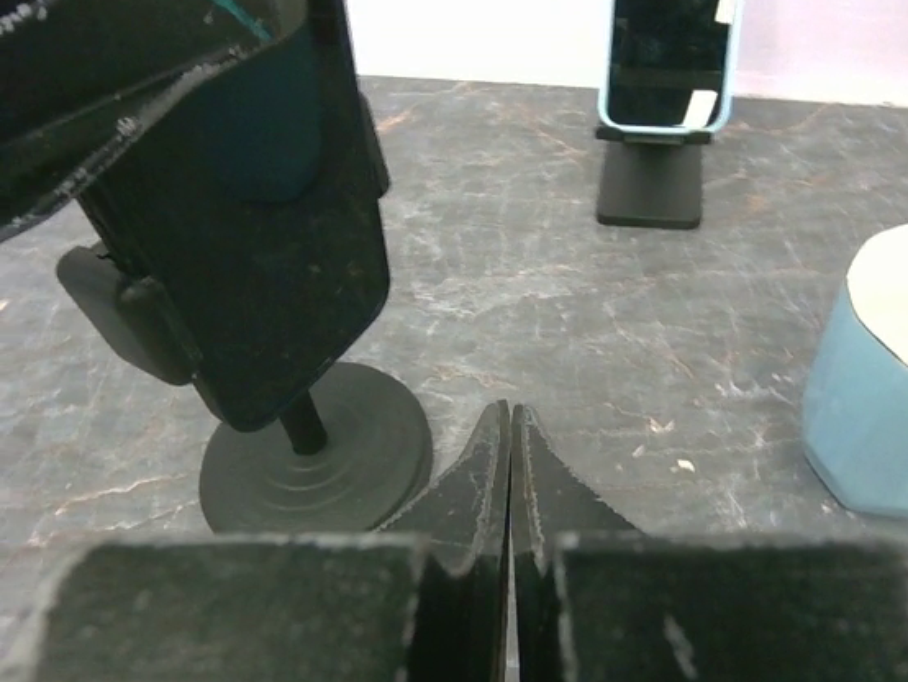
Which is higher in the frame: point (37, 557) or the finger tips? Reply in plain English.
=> In the frame, the finger tips appear higher than point (37, 557).
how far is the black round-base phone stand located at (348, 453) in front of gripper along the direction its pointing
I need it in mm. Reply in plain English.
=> In the gripper's forward direction, the gap from the tips to the black round-base phone stand located at (348, 453) measures 75 millimeters.
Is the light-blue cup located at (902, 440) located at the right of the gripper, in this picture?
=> yes
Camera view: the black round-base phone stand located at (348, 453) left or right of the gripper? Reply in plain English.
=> For alignment with the black round-base phone stand located at (348, 453), the direction of travel is left.
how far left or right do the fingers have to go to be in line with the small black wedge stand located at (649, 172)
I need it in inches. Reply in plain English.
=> Compared with the fingertips, the small black wedge stand located at (649, 172) sits off to the side by 3.7 inches right.
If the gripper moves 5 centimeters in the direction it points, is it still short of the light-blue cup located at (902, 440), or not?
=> no
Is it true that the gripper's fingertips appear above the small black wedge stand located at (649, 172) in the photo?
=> No.
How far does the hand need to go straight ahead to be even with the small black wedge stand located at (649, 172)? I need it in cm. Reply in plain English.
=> Projected onto the approach axis, the distance from the fingertips to the small black wedge stand located at (649, 172) comes to 29.5 centimeters.
